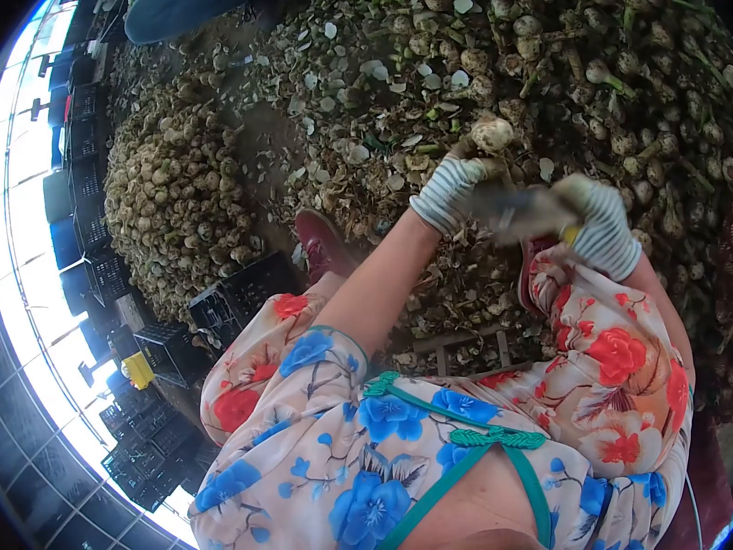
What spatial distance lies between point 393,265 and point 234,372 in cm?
24.9

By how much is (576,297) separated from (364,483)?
10.82 inches

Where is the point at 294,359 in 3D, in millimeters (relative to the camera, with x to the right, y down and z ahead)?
(-75, 88, 277)

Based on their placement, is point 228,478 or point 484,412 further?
point 484,412

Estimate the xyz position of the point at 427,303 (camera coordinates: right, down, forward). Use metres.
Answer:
(0.133, 0.062, 0.610)

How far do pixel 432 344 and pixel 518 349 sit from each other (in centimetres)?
20.6

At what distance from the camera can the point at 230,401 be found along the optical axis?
0.953 ft

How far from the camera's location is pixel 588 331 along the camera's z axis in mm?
182

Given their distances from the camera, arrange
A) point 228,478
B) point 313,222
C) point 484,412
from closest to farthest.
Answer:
1. point 228,478
2. point 484,412
3. point 313,222

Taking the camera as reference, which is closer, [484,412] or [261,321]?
[484,412]

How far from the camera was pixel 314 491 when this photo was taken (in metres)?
0.131

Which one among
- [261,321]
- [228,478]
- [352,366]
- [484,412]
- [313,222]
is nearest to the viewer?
[228,478]

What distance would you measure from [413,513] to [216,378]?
0.301m

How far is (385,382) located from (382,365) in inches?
20.12

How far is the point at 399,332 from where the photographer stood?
2.294 feet

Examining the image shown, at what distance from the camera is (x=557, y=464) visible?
4.86 inches

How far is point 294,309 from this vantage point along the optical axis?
0.468 meters

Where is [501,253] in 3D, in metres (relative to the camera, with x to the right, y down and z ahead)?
(0.266, -0.042, 0.513)

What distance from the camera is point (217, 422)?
0.275m

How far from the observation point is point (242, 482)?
13.4 centimetres

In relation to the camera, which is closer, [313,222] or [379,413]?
[379,413]

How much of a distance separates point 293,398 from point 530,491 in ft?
0.646

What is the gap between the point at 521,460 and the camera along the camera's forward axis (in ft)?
0.448
